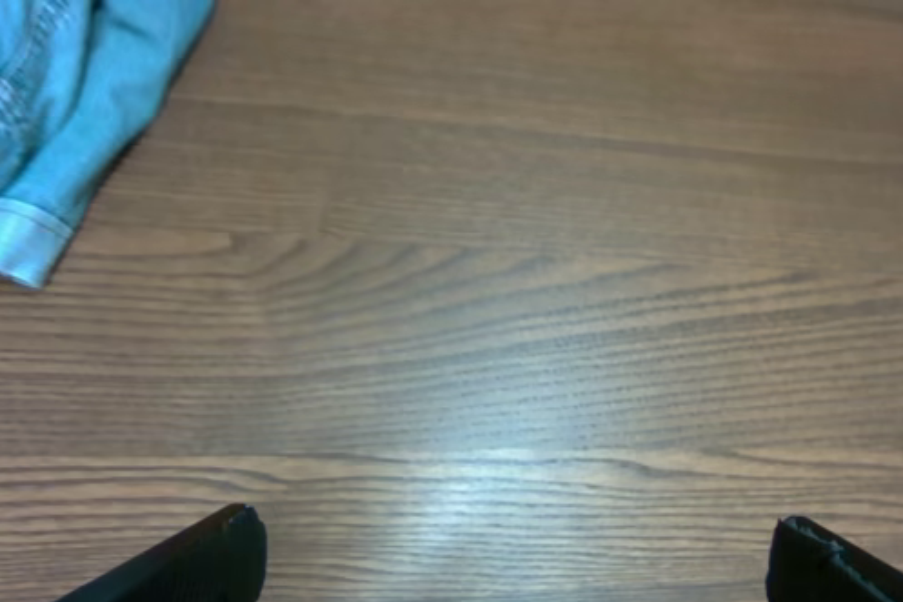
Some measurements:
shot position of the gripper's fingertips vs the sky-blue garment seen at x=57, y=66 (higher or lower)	lower
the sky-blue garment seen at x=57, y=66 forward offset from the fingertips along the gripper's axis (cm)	26.4
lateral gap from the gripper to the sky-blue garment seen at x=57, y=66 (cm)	24.3 to the left
